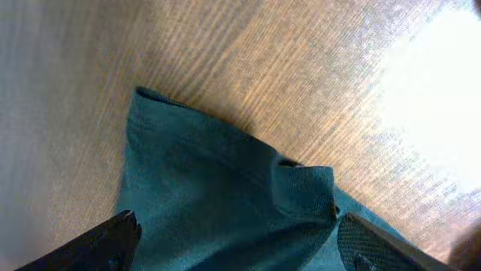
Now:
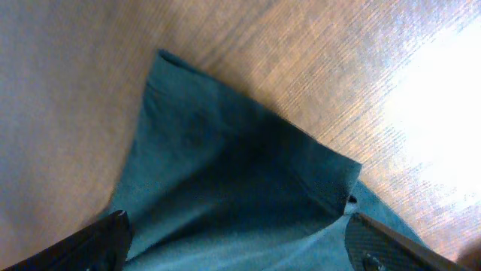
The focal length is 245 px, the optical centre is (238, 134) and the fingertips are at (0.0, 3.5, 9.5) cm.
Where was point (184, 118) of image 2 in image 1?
[167, 148]
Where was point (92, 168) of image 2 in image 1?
[87, 201]
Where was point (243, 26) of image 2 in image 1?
[214, 54]
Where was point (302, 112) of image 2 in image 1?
[282, 129]
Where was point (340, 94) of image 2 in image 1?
[314, 108]
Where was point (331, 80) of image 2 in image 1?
[304, 96]
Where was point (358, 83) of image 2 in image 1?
[329, 96]
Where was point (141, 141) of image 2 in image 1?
[130, 175]
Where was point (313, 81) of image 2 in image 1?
[287, 99]
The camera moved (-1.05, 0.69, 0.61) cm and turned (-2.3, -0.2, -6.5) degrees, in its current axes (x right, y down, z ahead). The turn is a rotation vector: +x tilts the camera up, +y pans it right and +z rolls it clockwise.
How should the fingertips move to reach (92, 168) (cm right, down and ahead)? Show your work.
Same point in image 1: (87, 201)
Lens distortion: small
With the camera's turn undone = (87, 201) rotated by (2.3, 0.2, 6.5) degrees = (83, 173)
Shift in x = 83 − 92 = -9 px, too small to triangulate
Depth by eye ≈ 21.9 cm
Right of the camera ≈ -13.2 cm
Down from the camera ≈ 3.0 cm
From the fingertips = (right, down, depth) − fingertips = (-13.2, 3.0, 21.9) − (0.0, 3.5, 9.5) = (-13.2, -0.5, 12.4) cm
Between the fingers? no
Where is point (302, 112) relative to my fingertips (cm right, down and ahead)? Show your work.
Same point in image 1: (282, 129)
Lens distortion: small
With the camera's turn undone = (282, 129) rotated by (2.3, 0.2, 6.5) degrees = (284, 124)
Shift in x = 284 − 302 = -18 px
Pixels from centre = 284 − 238 = 46 px
Depth = (focal length × move right − pixels from centre × move ahead) ÷ shift = (245 × (-1.05) − 46 × 0.61) ÷ (-18) = (-257.25 − 28.06) ÷ (-18) = -285.31 ÷ (-18) = 15.9 cm
Right of the camera = (x − centre x) × depth ÷ focal length = (302 − 238) × 15.9 ÷ 245 = 4.2 cm
Down from the camera = (y − centre y) × depth ÷ focal length = (112 − 134) × 15.9 ÷ 245 = -1.4 cm
From the fingertips = (right, down, depth) − fingertips = (4.2, -1.4, 15.9) − (0.0, 3.5, 9.5) = (4.2, -4.9, 6.4) cm
Between the fingers? no
